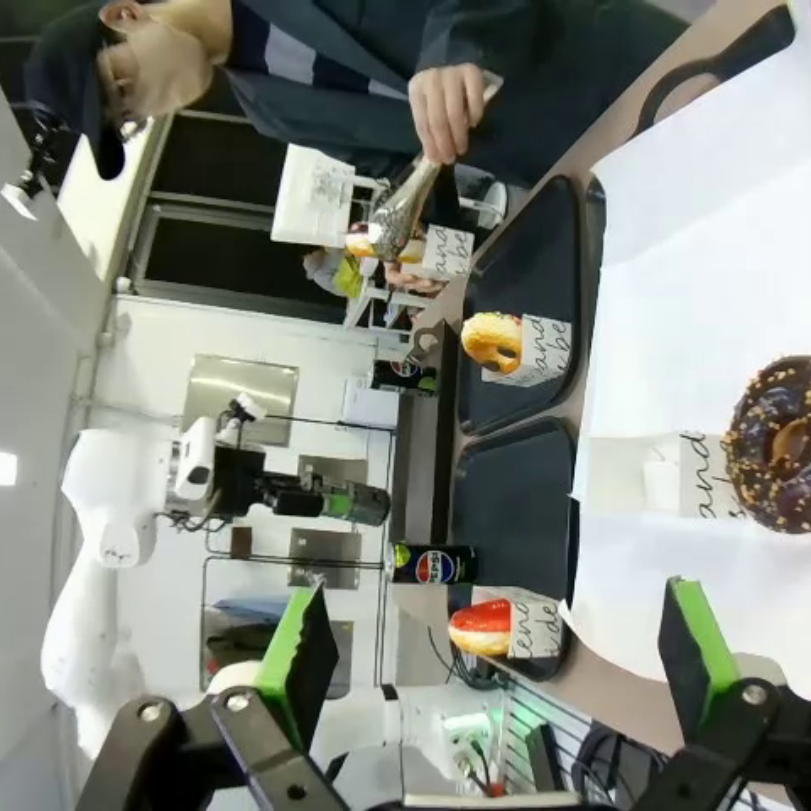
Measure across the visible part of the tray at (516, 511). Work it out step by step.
Real span ≈ 17.3 cm
Edge pixels: (514, 429), (514, 585)
Span in pixels = 585 - 429 = 156 px
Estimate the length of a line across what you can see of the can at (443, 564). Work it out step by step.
Real span ≈ 10.6 cm
Edge pixels: (391, 562), (475, 566)
Span in pixels = √((475 - 391)² + (566 - 562)²) = 84 px
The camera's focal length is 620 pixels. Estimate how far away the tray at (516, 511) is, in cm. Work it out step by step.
Depth = focal length · real span / span in pixels = 620 · 17.3 / 156 = 68.8 cm
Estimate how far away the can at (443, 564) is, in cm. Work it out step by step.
Depth = focal length · real span / span in pixels = 620 · 10.6 / 84 = 78.2 cm
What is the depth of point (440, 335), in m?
0.967
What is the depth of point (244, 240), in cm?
358.9
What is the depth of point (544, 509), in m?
0.605
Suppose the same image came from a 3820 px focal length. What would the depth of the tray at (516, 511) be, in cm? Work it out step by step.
Depth = focal length · real span / span in pixels = 3820 · 17.3 / 156 = 423.6 cm
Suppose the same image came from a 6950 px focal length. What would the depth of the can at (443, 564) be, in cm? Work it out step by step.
Depth = focal length · real span / span in pixels = 6950 · 10.6 / 84 = 877.0 cm
